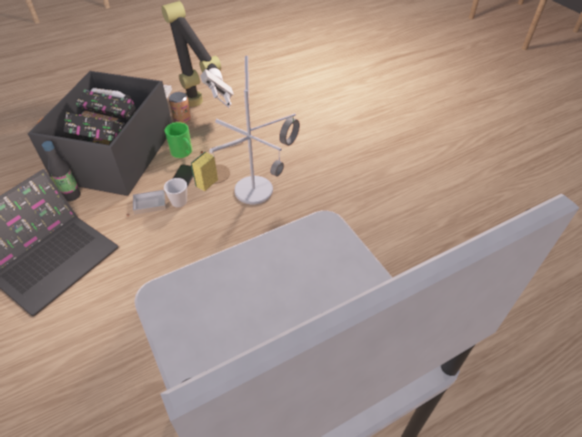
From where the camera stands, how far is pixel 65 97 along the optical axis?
5.484 ft

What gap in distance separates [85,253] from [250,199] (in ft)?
1.828

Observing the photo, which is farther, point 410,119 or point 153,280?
point 410,119

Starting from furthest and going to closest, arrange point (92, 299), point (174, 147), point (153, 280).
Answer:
point (174, 147) > point (92, 299) > point (153, 280)

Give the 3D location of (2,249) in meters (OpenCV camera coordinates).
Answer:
(-0.871, 0.095, 1.411)

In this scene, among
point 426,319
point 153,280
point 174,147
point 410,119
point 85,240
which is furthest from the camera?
point 410,119

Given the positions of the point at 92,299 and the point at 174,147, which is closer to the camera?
the point at 92,299

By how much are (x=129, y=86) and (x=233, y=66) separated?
597 mm

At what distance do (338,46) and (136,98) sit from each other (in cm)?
107.4

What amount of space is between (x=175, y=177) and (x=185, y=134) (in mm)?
163

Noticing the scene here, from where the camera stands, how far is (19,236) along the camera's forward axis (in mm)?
1442

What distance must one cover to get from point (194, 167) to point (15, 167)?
857mm

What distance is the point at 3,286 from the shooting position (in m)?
1.385

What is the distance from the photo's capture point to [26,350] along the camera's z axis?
4.139ft

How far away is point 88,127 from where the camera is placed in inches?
60.57

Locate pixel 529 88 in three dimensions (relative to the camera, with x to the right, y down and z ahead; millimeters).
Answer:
(1079, -586, 2114)

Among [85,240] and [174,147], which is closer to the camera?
[85,240]

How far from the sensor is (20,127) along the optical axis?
1911 millimetres

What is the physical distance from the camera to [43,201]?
4.850 feet

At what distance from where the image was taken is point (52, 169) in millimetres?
1528

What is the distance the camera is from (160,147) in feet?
5.998

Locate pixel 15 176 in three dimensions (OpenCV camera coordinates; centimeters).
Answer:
(-101.2, -15.5, 172.0)

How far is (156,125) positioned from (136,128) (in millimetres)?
148
